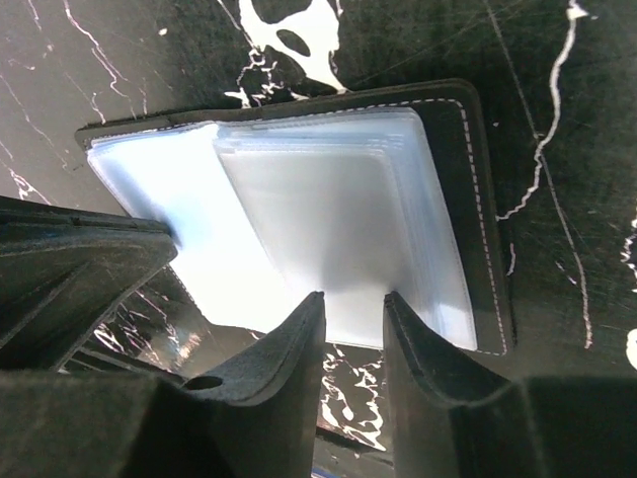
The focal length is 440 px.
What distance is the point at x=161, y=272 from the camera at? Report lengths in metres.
0.236
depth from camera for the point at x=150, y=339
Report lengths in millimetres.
316
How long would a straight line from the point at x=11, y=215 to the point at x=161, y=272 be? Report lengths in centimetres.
9.5
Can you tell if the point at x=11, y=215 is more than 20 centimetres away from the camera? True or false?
false
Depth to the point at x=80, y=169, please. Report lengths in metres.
0.203
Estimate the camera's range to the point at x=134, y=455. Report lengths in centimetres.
3.3
